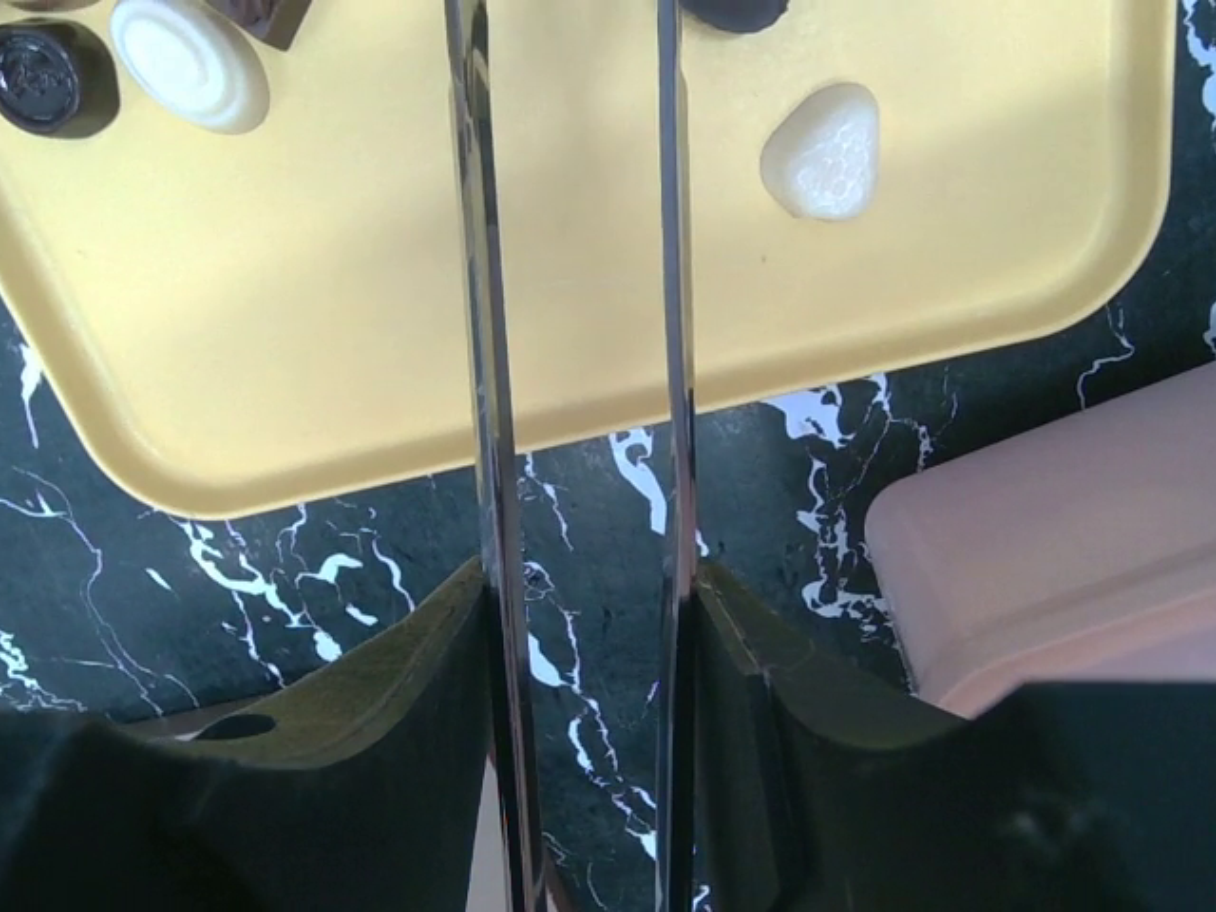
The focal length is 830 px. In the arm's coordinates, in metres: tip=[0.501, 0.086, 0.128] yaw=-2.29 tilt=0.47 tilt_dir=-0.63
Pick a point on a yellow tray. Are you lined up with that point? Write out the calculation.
Yellow tray: pixel (223, 266)
Where the gripper would land: (607, 391)
Offset right in the image ≈ -0.108 m
Offset up in the image ≈ 0.037 m
Image right, in the arm's axes = (cos(yaw), sin(yaw)) = (cos(-2.29), sin(-2.29)) = (-0.659, -0.752)
Image up, in the arm's axes = (-sin(yaw), cos(yaw)) = (0.752, -0.659)
Move = offset right × image right + offset up × image up = -0.108 × (-0.659, -0.752) + 0.037 × (0.752, -0.659) = (0.099, 0.057) m
Goal = tip + move = (0.501, 0.086) + (0.099, 0.057) = (0.600, 0.143) m
Distance to move = √(0.099² + 0.057²) = 0.114 m
Lined up (within 0.02 m)? 0.114 ≥ 0.02, so no
